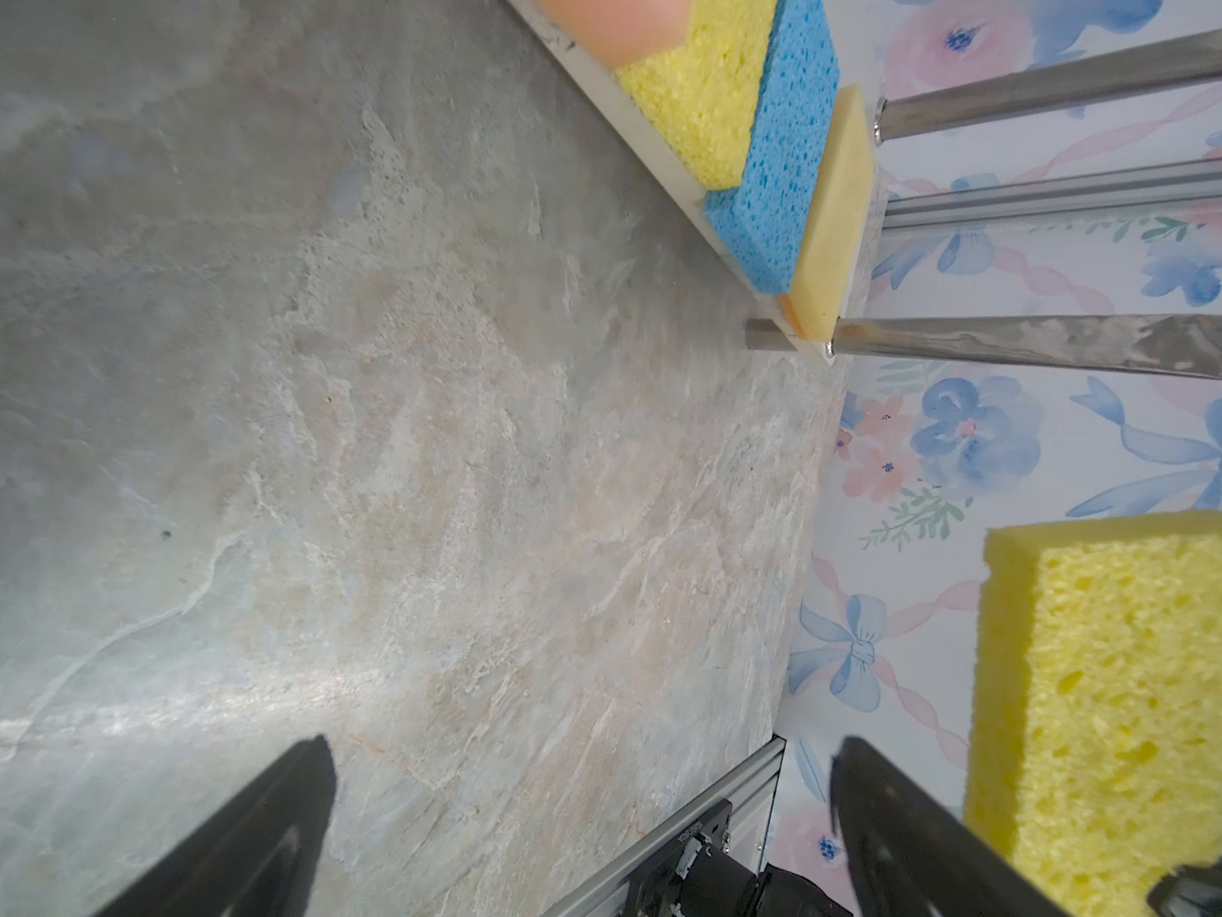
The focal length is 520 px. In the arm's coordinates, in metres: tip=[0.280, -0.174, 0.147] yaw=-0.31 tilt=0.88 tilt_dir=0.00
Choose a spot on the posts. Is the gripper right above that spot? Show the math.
Posts: pixel (1056, 349)
Going straight down, the gripper lands at: (277, 563)
Gap right in the picture: about 0.382 m
Gap up in the picture: about 0.064 m
Picture right, in the arm's axes = (cos(yaw), sin(yaw)) = (cos(-0.31), sin(-0.31)) = (0.952, -0.305)
Picture up, in the arm's axes = (-sin(yaw), cos(yaw)) = (0.305, 0.952)
Move = gap right * picture right + gap up * picture up = 0.382 * (0.952, -0.305) + 0.064 * (0.305, 0.952) = (0.383, -0.056) m
New position = tip + move = (0.280, -0.174) + (0.383, -0.056) = (0.663, -0.230) m
Length of the move = sqrt(0.383^2 + (-0.056)^2) = 0.387 m
Lined up (within 0.02 m)? 0.387 >= 0.02, so no
